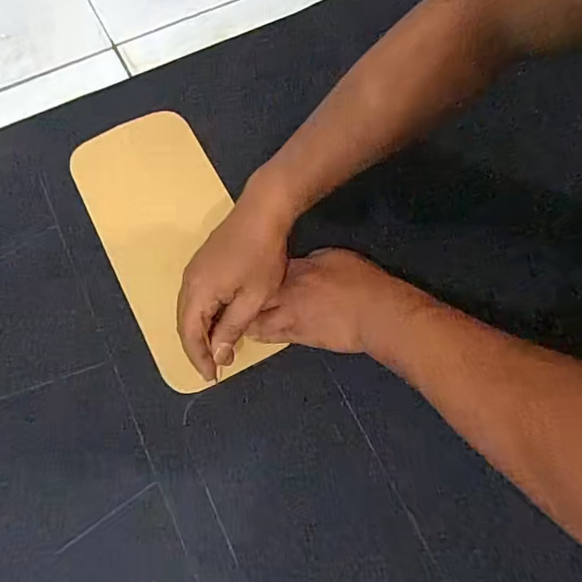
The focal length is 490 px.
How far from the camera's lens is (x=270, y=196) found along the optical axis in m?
0.388

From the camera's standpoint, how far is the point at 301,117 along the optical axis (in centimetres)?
57.6

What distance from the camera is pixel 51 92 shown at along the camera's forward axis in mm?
519

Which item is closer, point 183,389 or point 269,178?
point 269,178

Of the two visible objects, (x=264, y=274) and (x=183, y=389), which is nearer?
(x=264, y=274)

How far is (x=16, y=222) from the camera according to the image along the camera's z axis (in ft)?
1.598

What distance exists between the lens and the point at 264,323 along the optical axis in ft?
1.480

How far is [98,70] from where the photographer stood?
534mm

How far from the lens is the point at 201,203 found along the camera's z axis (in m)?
0.488

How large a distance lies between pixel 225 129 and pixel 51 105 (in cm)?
20.6

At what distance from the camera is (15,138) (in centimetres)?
50.2

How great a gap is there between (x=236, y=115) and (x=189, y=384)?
1.050 feet

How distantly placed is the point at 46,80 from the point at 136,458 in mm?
429

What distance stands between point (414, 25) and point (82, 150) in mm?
359

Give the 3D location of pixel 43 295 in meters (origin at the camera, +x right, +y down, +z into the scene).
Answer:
(-0.252, 0.002, 0.471)

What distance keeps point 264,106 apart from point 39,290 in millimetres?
330

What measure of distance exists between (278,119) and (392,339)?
1.096 ft

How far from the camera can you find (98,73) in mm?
533

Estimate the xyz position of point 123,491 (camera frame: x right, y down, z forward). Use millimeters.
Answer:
(-147, 166, 432)

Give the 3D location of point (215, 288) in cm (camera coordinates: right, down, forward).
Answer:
(-6.2, -0.6, 38.0)
